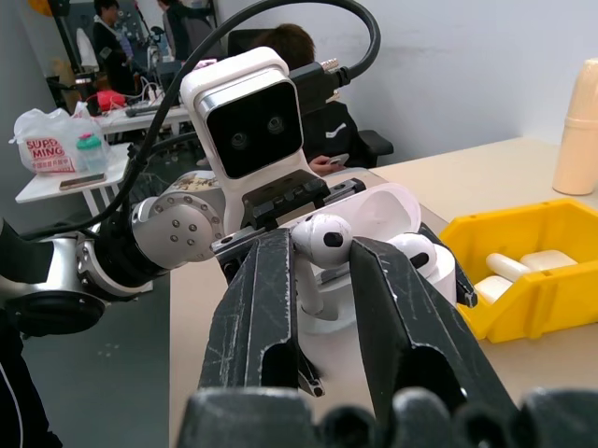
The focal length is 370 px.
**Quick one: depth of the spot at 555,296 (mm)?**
approx. 297 mm

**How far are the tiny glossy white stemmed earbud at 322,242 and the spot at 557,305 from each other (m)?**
approx. 0.301 m

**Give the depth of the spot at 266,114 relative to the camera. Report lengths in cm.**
approx. 15.4 cm

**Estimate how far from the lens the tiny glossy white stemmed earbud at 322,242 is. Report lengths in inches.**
approx. 3.8 in

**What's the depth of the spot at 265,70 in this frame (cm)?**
approx. 15.2 cm

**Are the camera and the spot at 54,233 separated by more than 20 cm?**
yes

